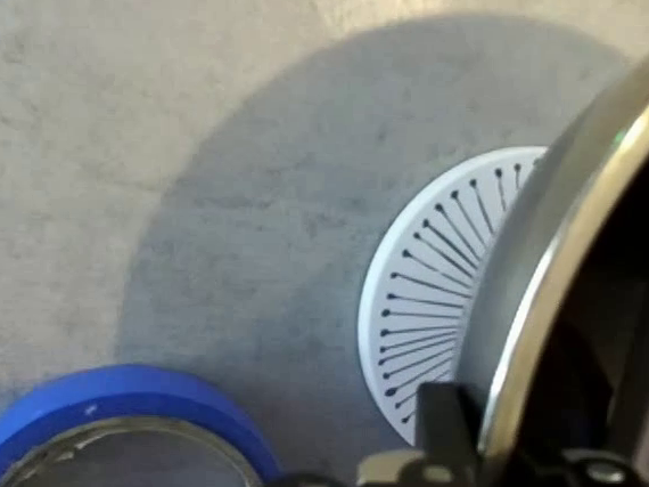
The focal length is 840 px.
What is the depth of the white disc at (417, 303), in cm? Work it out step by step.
Physical size ≈ 8.2 cm
Edge pixels: (375, 405), (479, 156)
Apparent size = √((479 - 375)² + (405 - 156)²) = 270 px
Distance = focal length · physical size / apparent size = 840 · 8.2 / 270 = 25.5 cm
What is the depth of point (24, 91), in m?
0.214
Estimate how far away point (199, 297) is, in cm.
24.3
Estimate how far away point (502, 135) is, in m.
0.252
